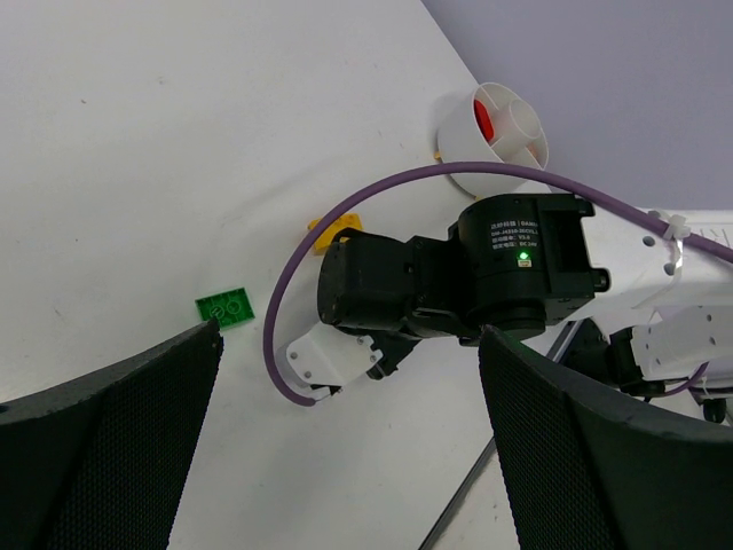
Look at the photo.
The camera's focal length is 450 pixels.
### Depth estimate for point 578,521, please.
3.1 inches

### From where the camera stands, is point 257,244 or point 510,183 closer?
point 257,244

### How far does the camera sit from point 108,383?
3.6 inches

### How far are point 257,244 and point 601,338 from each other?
22.2 inches

